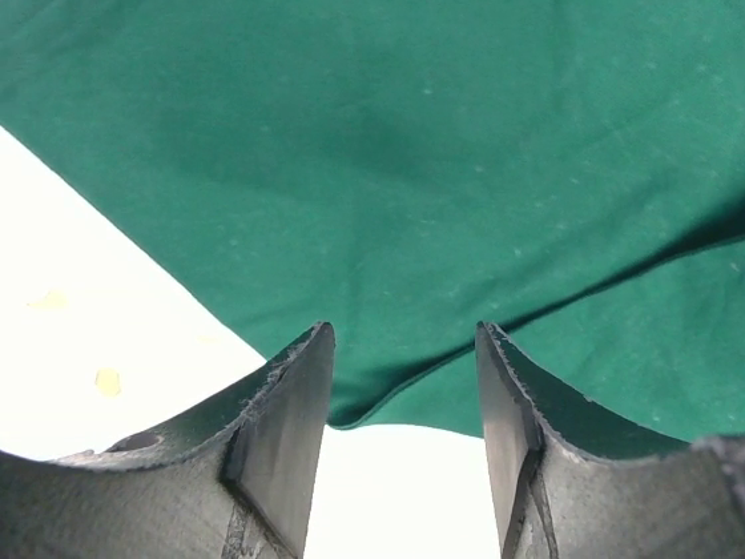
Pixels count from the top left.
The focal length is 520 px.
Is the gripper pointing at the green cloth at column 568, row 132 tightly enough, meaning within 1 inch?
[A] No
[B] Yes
A
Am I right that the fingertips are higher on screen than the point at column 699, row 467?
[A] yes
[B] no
A
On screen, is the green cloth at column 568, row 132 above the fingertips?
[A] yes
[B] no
A
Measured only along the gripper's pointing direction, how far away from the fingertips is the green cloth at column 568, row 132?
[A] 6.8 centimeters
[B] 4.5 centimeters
A
